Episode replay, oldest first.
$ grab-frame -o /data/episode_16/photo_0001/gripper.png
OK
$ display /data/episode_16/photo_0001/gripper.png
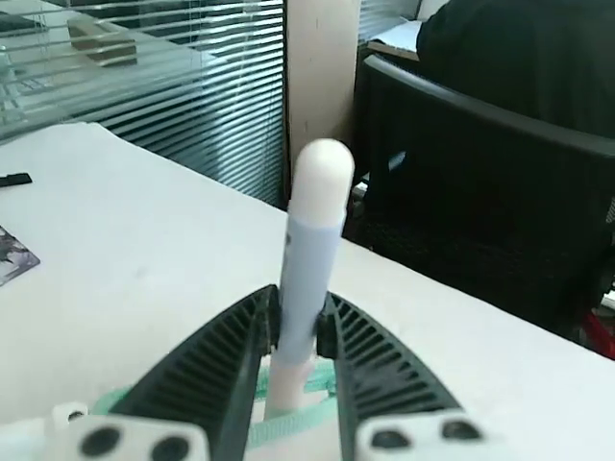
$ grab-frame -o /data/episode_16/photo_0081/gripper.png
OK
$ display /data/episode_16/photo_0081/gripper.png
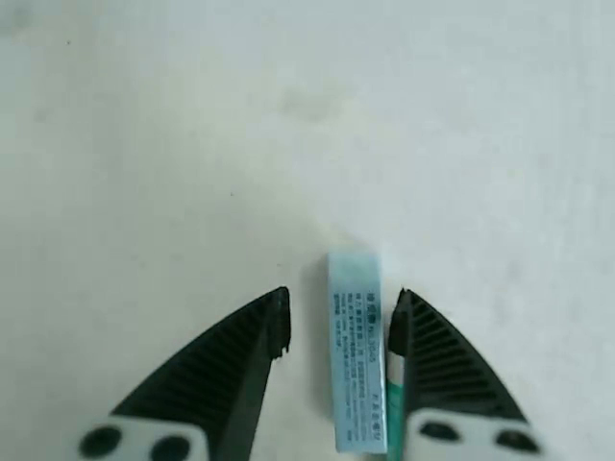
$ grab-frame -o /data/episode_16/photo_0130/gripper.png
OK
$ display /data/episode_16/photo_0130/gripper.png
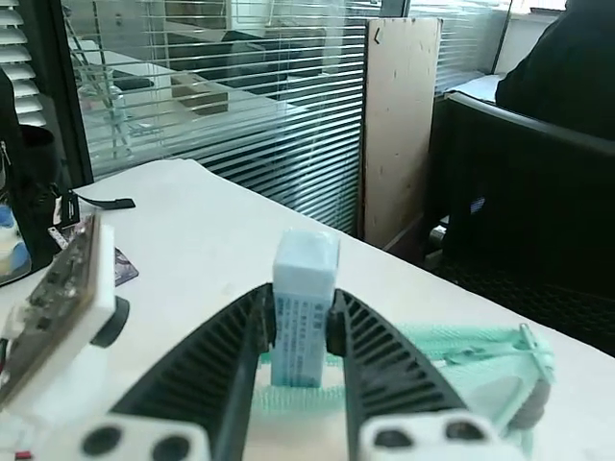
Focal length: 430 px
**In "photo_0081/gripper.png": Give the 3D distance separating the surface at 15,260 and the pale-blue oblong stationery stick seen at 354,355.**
11.7 cm

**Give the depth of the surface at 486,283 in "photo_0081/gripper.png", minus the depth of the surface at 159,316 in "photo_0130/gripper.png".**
-27.3 cm

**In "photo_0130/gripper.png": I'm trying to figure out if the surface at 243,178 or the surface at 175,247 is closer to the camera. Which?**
the surface at 175,247

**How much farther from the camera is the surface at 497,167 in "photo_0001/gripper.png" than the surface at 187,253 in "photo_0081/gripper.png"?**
43.2 cm

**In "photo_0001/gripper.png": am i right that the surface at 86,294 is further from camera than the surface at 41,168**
no

